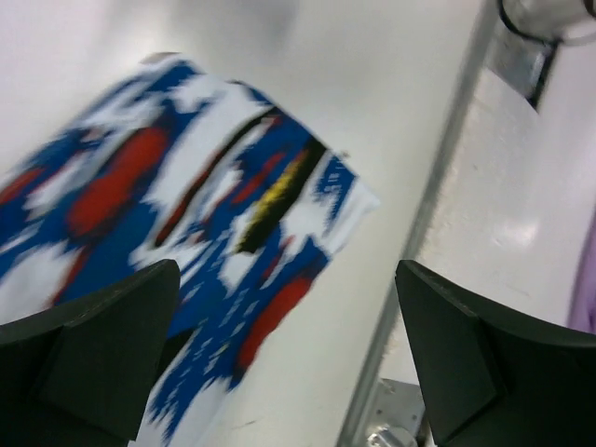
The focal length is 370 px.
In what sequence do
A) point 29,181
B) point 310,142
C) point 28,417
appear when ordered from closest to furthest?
point 28,417, point 29,181, point 310,142

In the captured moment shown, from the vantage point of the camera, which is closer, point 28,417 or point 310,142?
point 28,417

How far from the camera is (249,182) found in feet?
1.07

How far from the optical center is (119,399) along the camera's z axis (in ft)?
0.34

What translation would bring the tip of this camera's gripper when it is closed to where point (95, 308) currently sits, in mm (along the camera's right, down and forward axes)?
(-47, 5, -56)

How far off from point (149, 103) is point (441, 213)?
35.0 centimetres

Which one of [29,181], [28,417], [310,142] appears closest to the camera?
[28,417]

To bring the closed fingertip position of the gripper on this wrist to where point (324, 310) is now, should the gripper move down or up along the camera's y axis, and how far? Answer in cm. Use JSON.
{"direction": "down", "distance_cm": 7.4}

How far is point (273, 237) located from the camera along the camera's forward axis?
1.132ft

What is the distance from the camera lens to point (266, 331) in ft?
1.17

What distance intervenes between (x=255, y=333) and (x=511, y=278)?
39.2 centimetres

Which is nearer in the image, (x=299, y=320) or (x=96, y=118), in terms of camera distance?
(x=96, y=118)

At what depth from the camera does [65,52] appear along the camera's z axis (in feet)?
0.89

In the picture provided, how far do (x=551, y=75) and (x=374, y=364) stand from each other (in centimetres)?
47.4

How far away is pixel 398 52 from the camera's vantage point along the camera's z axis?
0.40m

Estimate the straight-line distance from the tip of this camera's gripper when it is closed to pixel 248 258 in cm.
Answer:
19.0

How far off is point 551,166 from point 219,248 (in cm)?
50.8

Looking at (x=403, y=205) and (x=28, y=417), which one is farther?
(x=403, y=205)

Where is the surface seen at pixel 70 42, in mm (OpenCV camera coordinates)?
(-171, -138, 271)

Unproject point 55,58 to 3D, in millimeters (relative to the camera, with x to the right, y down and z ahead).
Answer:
(-180, -125, 269)

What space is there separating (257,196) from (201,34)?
144 mm

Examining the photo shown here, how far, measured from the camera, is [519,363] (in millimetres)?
67

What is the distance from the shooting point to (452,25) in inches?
16.95

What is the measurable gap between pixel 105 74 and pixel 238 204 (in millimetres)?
145

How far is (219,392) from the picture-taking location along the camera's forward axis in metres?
0.35

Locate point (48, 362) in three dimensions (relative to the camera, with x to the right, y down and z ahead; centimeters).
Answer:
(-5.1, 2.8, 7.4)

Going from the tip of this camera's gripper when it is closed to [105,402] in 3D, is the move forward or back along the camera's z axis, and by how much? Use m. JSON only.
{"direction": "back", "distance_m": 0.054}
